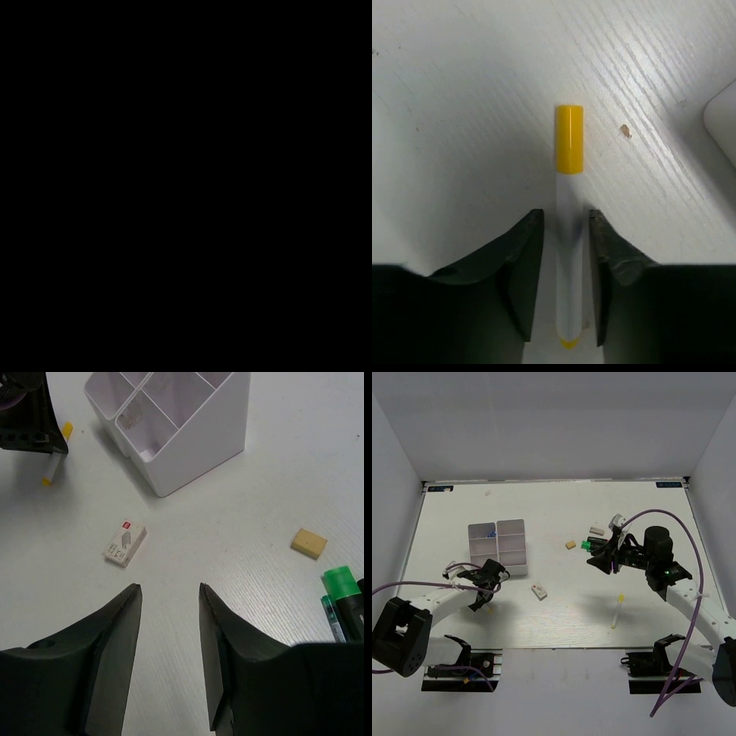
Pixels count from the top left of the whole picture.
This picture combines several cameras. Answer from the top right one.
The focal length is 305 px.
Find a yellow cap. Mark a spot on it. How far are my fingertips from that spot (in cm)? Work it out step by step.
Where the fingertips would meet: pixel (565, 216), depth ≈ 14.9 cm
Yellow cap: pixel (569, 147), depth ≈ 13.6 cm
Forward = object depth - fingertip depth = 13.6 - 14.9 = -1.3 cm
Right of the fingertips ≈ 0.2 cm
Down from the fingertips ≈ -3.2 cm
Total distance = sqrt(forward^2 + right^2 + down^2) = sqrt((-1.3)^2 + 0.2^2 + (-3.2)^2) = 3.5 cm
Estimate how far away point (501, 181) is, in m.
0.15
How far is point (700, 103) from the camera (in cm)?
14.0
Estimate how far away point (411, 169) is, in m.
0.14
